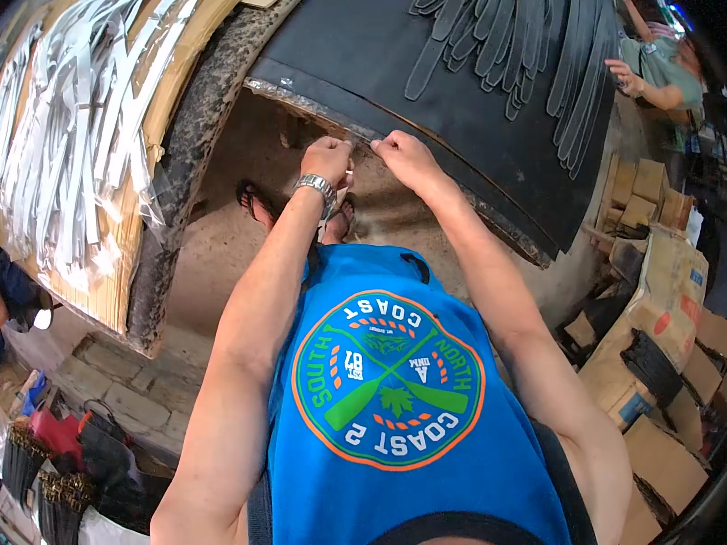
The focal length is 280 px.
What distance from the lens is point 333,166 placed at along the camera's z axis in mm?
362

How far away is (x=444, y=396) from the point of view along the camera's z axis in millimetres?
227

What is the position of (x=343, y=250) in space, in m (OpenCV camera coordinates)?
(-0.039, -0.043, 0.538)

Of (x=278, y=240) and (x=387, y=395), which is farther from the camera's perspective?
(x=278, y=240)

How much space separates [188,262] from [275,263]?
1.12 m

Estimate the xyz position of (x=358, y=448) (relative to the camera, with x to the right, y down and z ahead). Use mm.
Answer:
(-2, 131, 179)

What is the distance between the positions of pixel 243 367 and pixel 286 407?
3.48 inches

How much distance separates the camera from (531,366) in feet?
0.83

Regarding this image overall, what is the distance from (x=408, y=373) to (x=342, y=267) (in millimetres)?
250

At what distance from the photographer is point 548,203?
1.683 feet

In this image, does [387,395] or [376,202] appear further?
[376,202]

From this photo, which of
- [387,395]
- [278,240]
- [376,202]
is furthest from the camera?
[376,202]

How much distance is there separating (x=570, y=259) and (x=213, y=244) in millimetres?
2264

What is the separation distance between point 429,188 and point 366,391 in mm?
260

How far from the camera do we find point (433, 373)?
256mm

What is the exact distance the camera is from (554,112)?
428 millimetres

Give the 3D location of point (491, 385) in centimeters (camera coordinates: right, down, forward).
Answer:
(11.6, 9.8, 21.6)

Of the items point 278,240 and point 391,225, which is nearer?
point 278,240

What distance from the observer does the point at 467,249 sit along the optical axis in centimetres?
34.9

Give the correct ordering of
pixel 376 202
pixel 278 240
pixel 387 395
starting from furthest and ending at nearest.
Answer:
pixel 376 202 > pixel 278 240 > pixel 387 395

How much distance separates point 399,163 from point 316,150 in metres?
0.12

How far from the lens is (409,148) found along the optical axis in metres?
0.36

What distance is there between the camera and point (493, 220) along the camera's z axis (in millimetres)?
522
